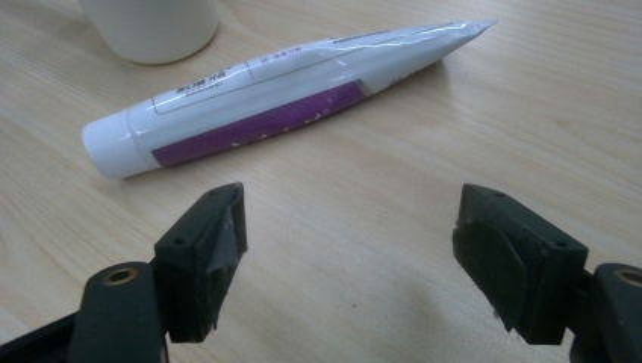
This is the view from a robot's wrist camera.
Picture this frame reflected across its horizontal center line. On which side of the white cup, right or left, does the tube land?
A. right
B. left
A
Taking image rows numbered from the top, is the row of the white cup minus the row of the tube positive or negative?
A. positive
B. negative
B
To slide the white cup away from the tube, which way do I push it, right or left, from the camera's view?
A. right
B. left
B
